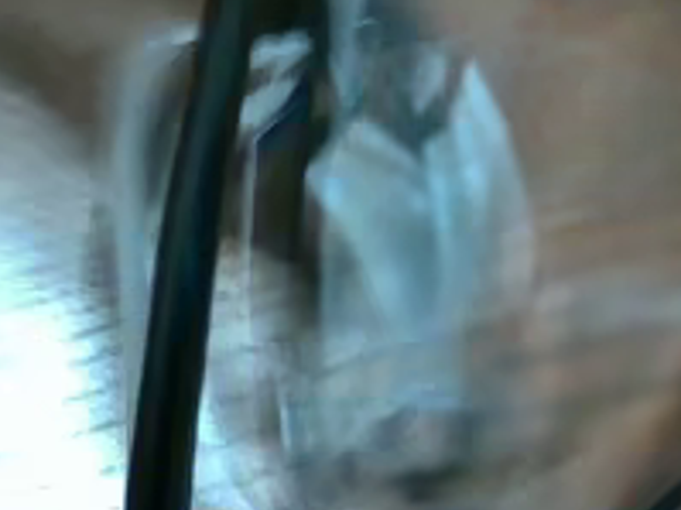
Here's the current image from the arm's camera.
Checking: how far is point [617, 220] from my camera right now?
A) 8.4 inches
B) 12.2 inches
A
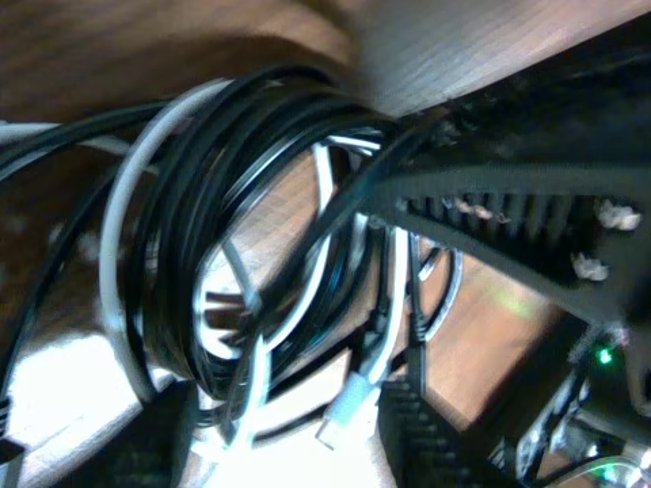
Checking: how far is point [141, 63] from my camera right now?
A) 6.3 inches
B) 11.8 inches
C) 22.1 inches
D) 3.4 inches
D
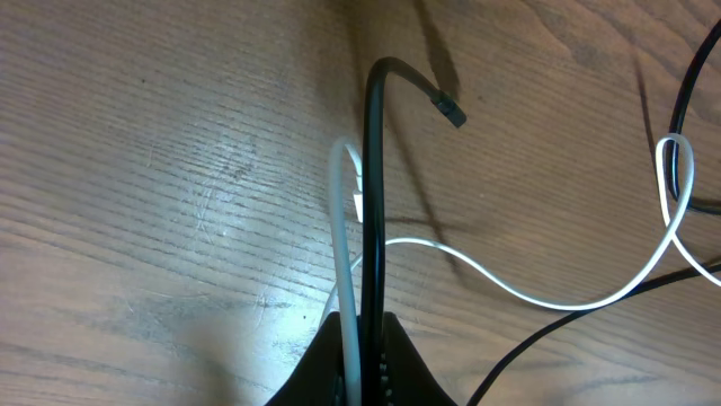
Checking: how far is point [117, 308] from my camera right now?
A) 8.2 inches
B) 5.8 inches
A
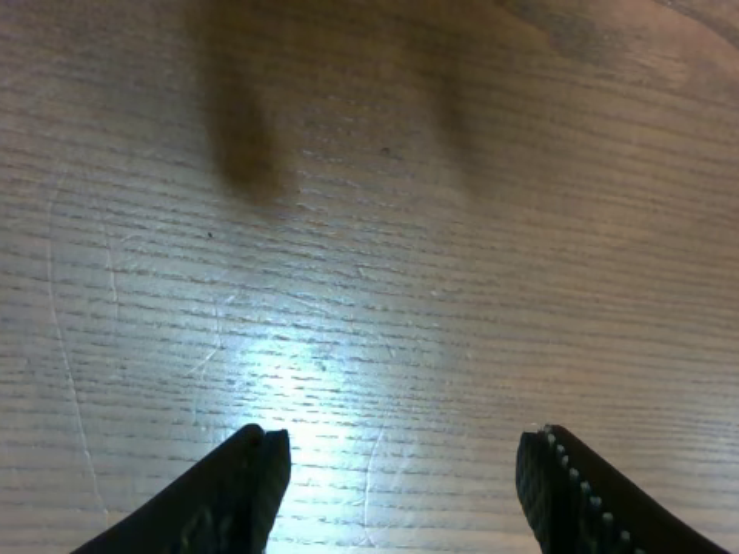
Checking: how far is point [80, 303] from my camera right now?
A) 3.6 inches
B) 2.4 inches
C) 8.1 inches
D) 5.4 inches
D
